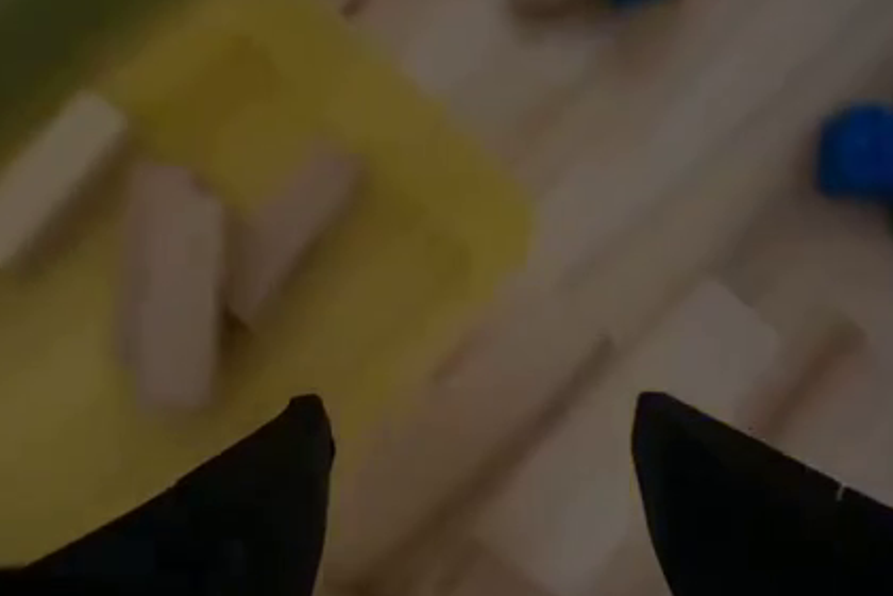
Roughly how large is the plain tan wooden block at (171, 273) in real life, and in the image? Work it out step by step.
Physical size ≈ 8.9 cm
Opposite edges: (166, 407), (176, 169)
Size in pixels = √((176 − 166)² + (407 − 169)²) = 238 px
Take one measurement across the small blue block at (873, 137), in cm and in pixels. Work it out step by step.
Physical size ≈ 3.7 cm
Opposite edges: (873, 105), (873, 196)
Size in pixels = 196 − 105 = 91 px
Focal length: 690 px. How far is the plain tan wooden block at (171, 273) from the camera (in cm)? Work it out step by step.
Distance from the camera = focal length × physical size / size in pixels = 690 × 8.9 / 238 = 25.8 cm
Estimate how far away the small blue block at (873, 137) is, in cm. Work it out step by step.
Distance from the camera = focal length × physical size / size in pixels = 690 × 3.7 / 91 = 28.1 cm
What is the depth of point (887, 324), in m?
0.278
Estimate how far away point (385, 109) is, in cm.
23.7
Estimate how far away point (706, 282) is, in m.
0.278
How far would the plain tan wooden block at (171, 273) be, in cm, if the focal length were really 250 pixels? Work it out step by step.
Distance from the camera = focal length × physical size / size in pixels = 250 × 8.9 / 238 = 9.3 cm
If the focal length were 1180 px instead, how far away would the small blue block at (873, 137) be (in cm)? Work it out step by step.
Distance from the camera = focal length × physical size / size in pixels = 1180 × 3.7 / 91 = 48.0 cm
